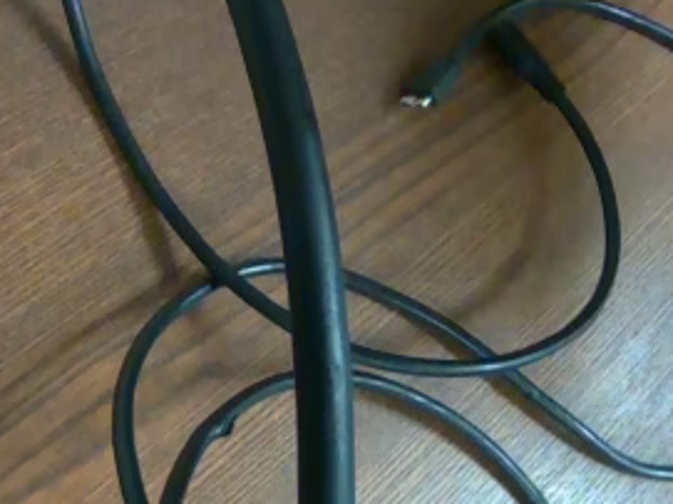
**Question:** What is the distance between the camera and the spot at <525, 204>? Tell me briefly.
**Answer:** The spot at <525, 204> appears at a camera distance of 32.9 cm.

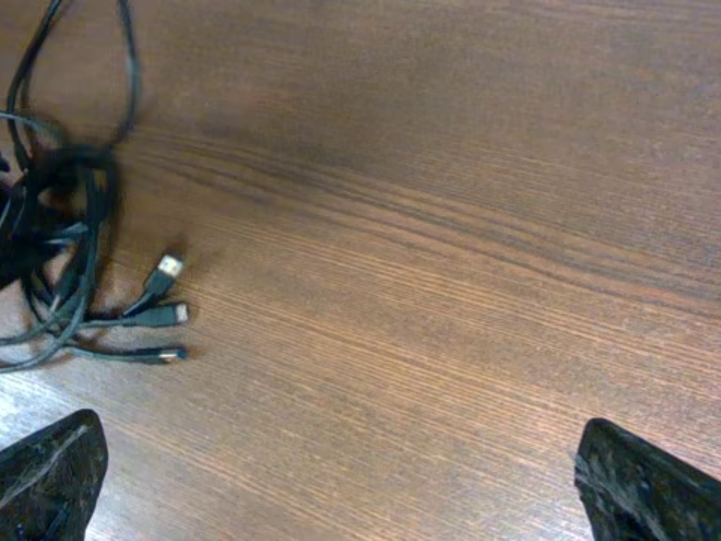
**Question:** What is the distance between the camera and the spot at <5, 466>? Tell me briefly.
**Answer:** The spot at <5, 466> appears at a camera distance of 6.9 cm.

